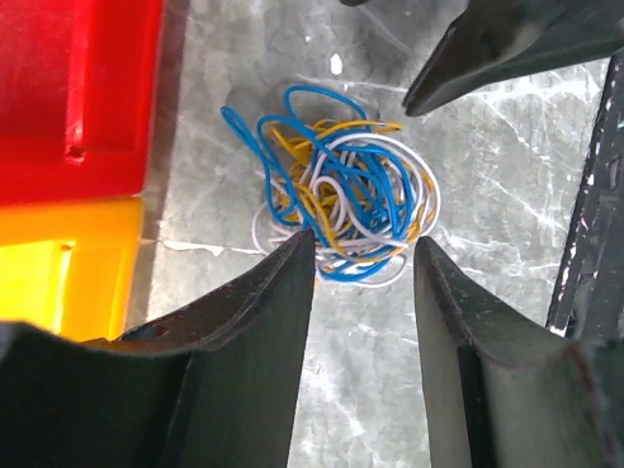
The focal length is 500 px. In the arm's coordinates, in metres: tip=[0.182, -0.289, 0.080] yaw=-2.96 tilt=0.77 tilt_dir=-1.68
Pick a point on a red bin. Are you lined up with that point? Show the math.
Red bin: pixel (51, 146)
Going straight down, the gripper lands at: (341, 219)
Error right in the picture ≈ -0.094 m
Error up in the picture ≈ 0.029 m
Picture right, in the arm's axes = (cos(yaw), sin(yaw)) = (cos(-2.96), sin(-2.96)) = (-0.984, -0.181)
Picture up, in the arm's axes = (-sin(yaw), cos(yaw)) = (0.181, -0.984)
Move = error right × picture right + error up × picture up = -0.094 × (-0.984, -0.181) + 0.029 × (0.181, -0.984) = (0.098, -0.012) m
Goal = tip + move = (0.182, -0.289) + (0.098, -0.012) = (0.280, -0.301) m
Distance to move = √(0.098² + (-0.012)²) = 0.099 m
Lined up (within 0.02 m)? 0.099 ≥ 0.02, so no
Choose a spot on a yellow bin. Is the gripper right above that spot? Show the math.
Yellow bin: pixel (57, 260)
Going straight down, the gripper lands at: (341, 219)
Error right in the picture ≈ -0.091 m
Error up in the picture ≈ -0.006 m
Picture right, in the arm's axes = (cos(yaw), sin(yaw)) = (cos(-2.96), sin(-2.96)) = (-0.984, -0.181)
Picture up, in the arm's axes = (-sin(yaw), cos(yaw)) = (0.181, -0.984)
Move = error right × picture right + error up × picture up = -0.091 × (-0.984, -0.181) + (-0.006) × (0.181, -0.984) = (0.088, 0.022) m
Goal = tip + move = (0.182, -0.289) + (0.088, 0.022) = (0.270, -0.267) m
Distance to move = √(0.088² + 0.022²) = 0.091 m
Lined up (within 0.02 m)? 0.091 ≥ 0.02, so no
